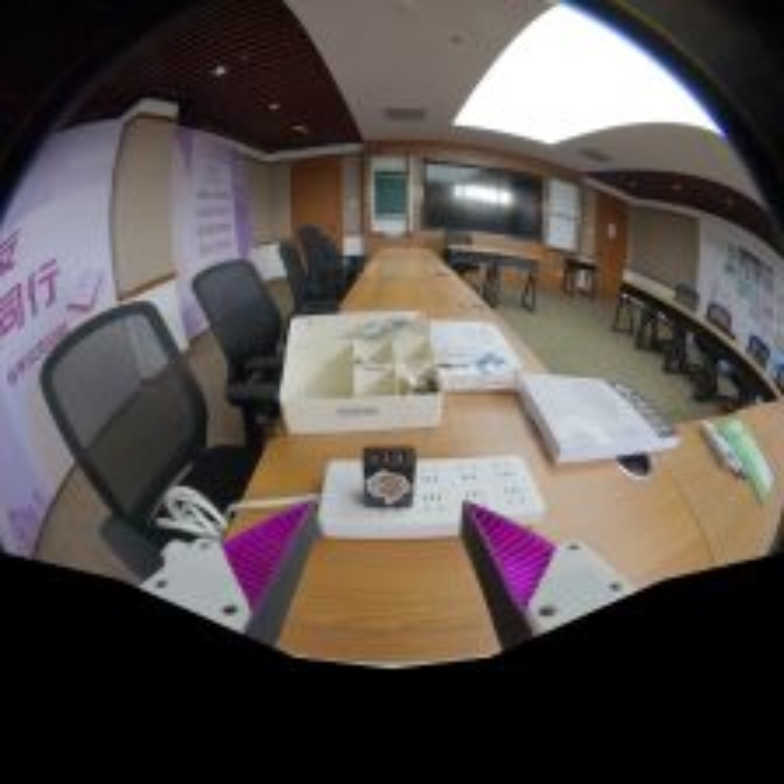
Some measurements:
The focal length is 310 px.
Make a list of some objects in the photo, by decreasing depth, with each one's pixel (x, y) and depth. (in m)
- large black television screen: [456, 197], 4.301 m
- black mesh office chair: [337, 257], 2.691 m
- black mesh office chair: [327, 274], 2.282 m
- black mesh office chair: [306, 299], 1.759 m
- black mesh office chair: [232, 295], 1.044 m
- thick white book: [470, 355], 0.545 m
- beige storage box: [369, 369], 0.418 m
- thick white book: [575, 418], 0.385 m
- white power strip: [502, 484], 0.286 m
- black cube charger: [390, 474], 0.245 m

